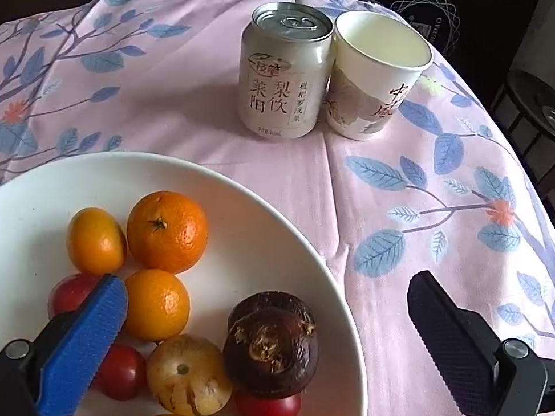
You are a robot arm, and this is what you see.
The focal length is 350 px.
To push the dark fruit near (271, 347) away from the paper cup, should I put my hand on the left or right side of the dark fruit near (271, 347), as seen from the camera? Format: JSON Answer: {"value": "right"}
Which of the paper cup or the dark fruit near (271, 347) survives longer if the picture is cropped downward from its top? Format: JSON Answer: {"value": "the dark fruit"}
Would a gripper moving from the dark fruit near (271, 347) to the paper cup need to go rightward in the frame? Format: JSON Answer: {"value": "yes"}
Suppose the image is rotated 180 degrees. Which of the dark fruit near (271, 347) or the paper cup would end up nearer the bottom edge? Format: JSON Answer: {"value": "the paper cup"}
